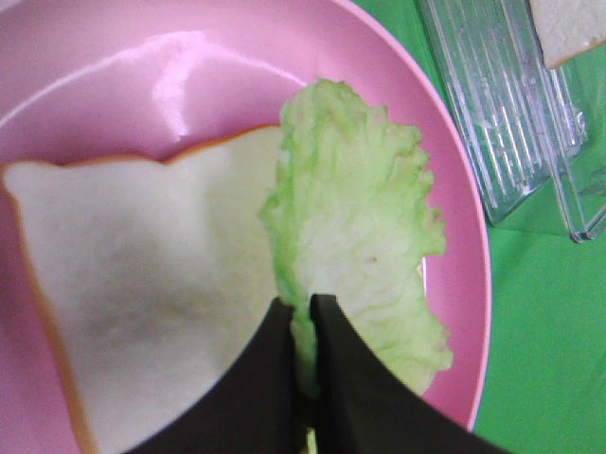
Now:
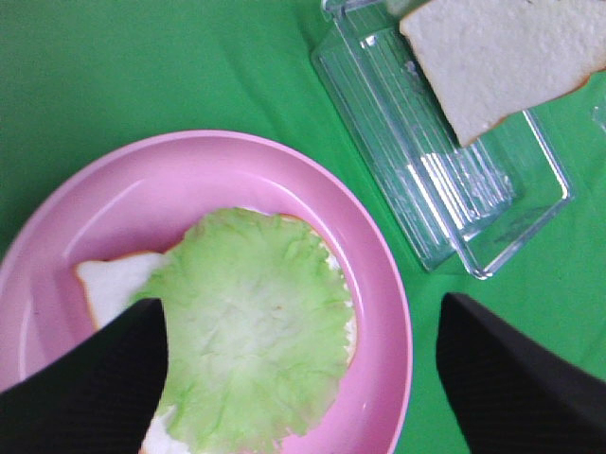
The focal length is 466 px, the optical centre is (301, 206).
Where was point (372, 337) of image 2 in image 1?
[434, 309]
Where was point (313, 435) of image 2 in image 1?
hidden
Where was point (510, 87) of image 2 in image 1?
out of view
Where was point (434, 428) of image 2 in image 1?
[479, 420]
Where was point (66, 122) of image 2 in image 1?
out of view
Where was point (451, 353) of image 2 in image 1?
on the gripper
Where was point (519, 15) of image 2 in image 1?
out of view
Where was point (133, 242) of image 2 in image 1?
[110, 139]
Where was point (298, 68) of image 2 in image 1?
out of view
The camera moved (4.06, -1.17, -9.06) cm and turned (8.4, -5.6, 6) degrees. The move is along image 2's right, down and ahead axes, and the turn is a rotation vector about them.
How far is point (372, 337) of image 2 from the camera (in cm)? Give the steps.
In image 1: (434, 309)
Lens distortion: small
With the camera's turn undone = (434, 309) rotated by (-8.4, 5.6, -6) degrees = (507, 370)
Disparity in x = 507 − 372 = 135 px
Pixels from centre = 507 − 301 = 206 px
Depth = (focal length × move right − pixels from centre × move ahead) / disparity = (466 × 4.06 − 206 × (-9.06)) / 135 = (1891.96 − (-1866.36)) / 135 = 3758.32 / 135 = 27.8 cm
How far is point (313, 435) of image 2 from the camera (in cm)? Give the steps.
In image 1: hidden, so can't triangulate
Estimated depth ≈ 25.8 cm
